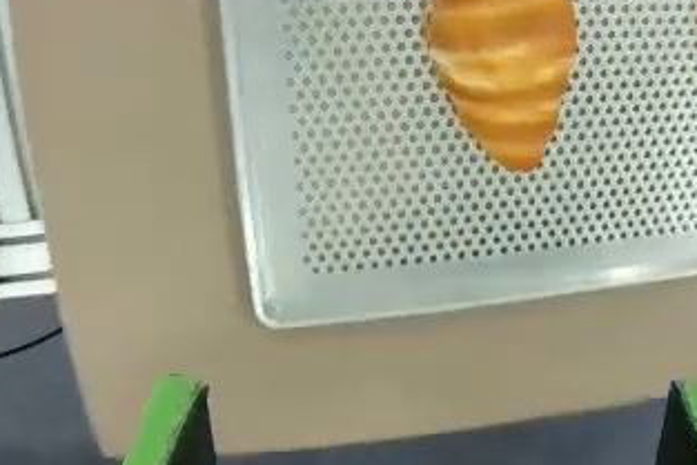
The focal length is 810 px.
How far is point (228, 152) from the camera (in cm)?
40.7
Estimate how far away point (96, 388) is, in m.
0.435
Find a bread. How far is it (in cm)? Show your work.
Location: (504, 10)
Opposite edges: (431, 0), (574, 40)
Apparent size = √((574 − 431)² + (40 − 0)²) = 148 px
Real size ≈ 7.1 cm
Distance from the camera = focal length × real size ÷ apparent size = 810 × 7.1 ÷ 148 = 38.9 cm
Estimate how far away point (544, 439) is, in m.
1.633
